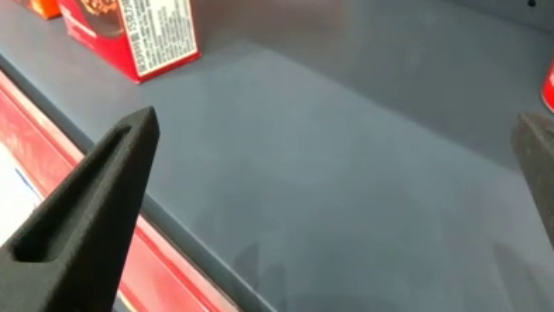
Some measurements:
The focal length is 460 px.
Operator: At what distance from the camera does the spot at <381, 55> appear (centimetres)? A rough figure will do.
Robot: It's roughly 32 cm from the lens.
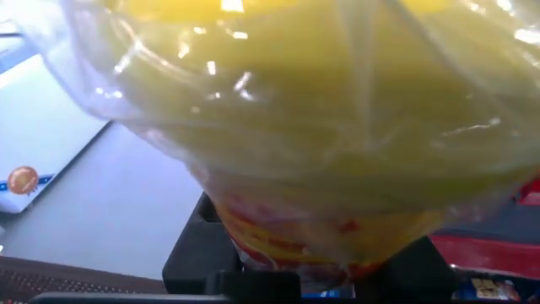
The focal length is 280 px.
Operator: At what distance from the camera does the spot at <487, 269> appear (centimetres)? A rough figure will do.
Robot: It's roughly 34 cm from the lens.
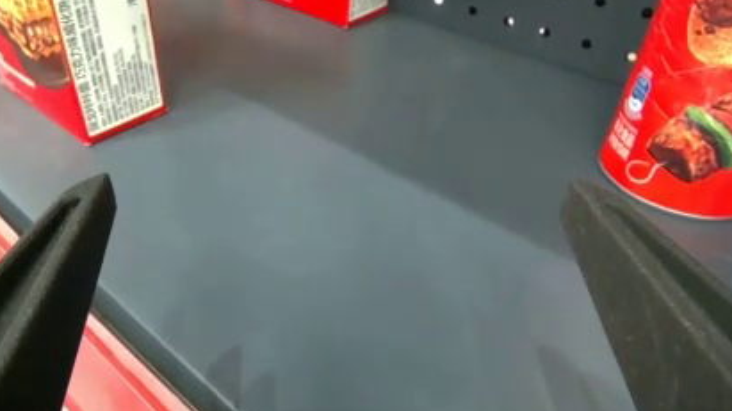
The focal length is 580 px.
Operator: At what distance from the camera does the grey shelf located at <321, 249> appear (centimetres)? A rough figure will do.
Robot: It's roughly 24 cm from the lens.
